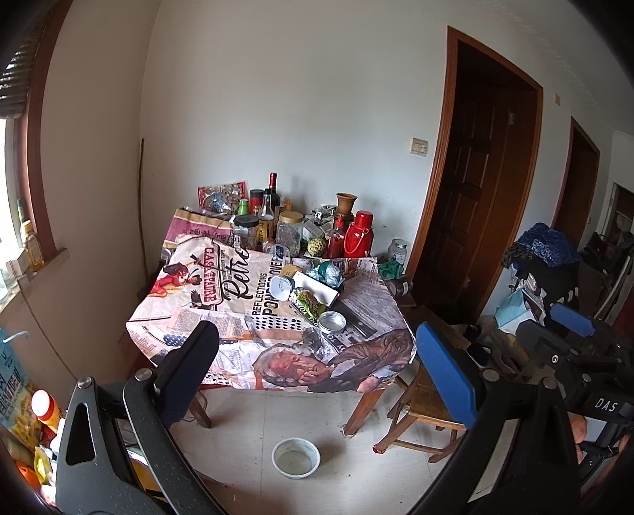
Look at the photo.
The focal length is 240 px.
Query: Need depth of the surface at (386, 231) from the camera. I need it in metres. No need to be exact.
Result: 1.3
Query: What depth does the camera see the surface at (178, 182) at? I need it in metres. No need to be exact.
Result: 1.0
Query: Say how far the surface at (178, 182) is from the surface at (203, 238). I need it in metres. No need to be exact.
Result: 0.5
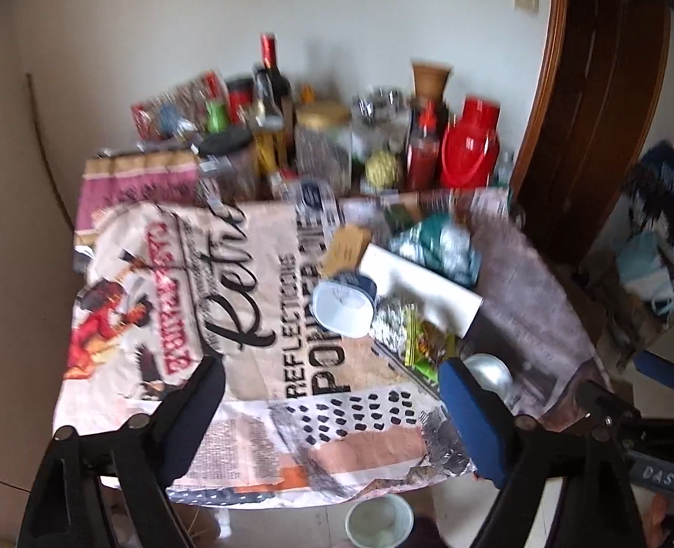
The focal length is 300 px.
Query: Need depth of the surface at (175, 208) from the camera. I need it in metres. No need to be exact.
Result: 0.4
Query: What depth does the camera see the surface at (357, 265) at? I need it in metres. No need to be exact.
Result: 0.4
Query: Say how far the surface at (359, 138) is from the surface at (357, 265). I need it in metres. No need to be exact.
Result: 0.3
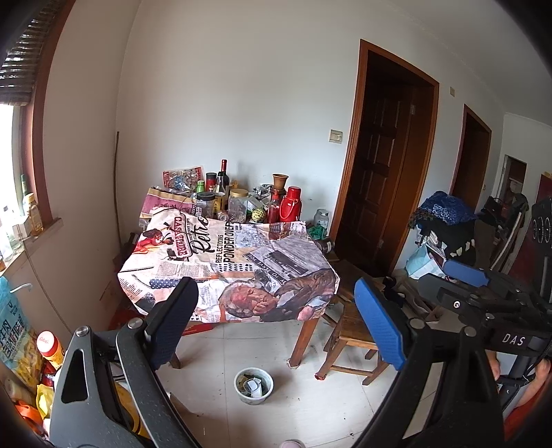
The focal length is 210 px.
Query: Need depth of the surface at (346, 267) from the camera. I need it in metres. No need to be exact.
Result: 1.3
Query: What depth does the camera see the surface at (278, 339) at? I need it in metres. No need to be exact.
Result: 1.2
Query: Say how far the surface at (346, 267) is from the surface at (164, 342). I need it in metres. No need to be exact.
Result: 1.3
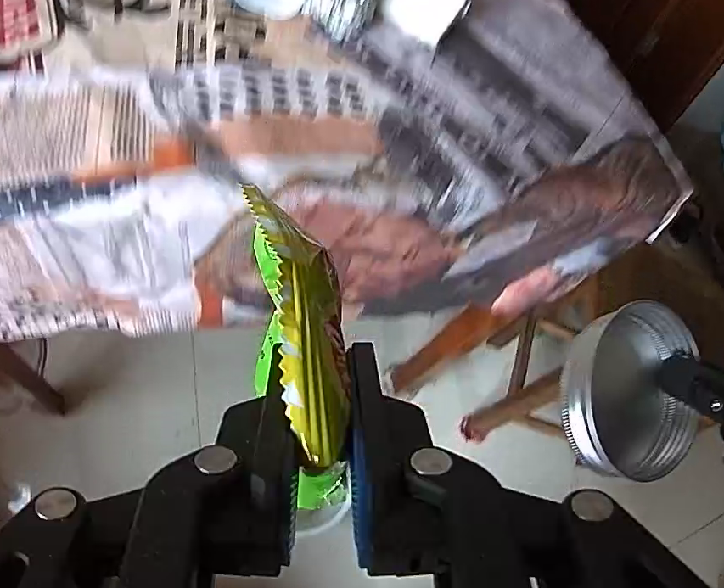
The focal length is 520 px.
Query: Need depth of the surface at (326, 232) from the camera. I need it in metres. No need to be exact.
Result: 0.3
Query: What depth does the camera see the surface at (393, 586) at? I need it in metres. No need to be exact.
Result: 0.9
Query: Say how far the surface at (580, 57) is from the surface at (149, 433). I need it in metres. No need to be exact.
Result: 0.9
